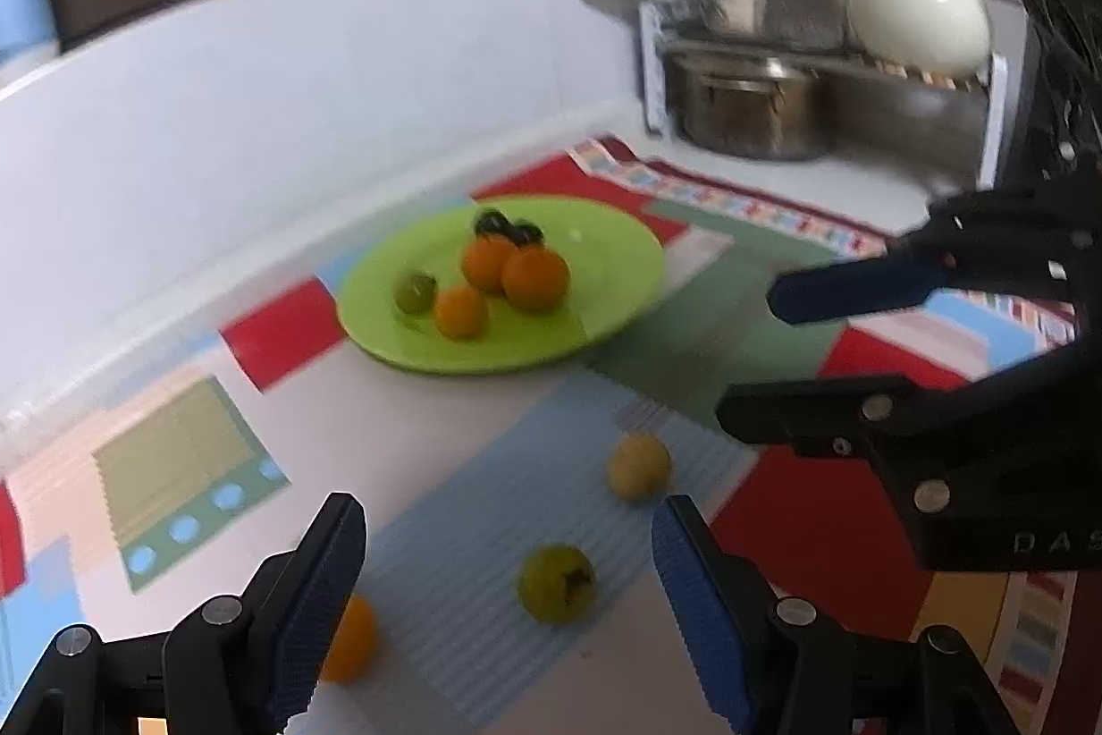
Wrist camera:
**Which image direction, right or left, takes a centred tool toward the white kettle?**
right

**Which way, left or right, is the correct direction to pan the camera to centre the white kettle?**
right

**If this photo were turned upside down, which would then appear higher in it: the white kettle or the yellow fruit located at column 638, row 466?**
the yellow fruit

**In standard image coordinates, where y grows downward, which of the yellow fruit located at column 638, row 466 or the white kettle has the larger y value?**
the yellow fruit

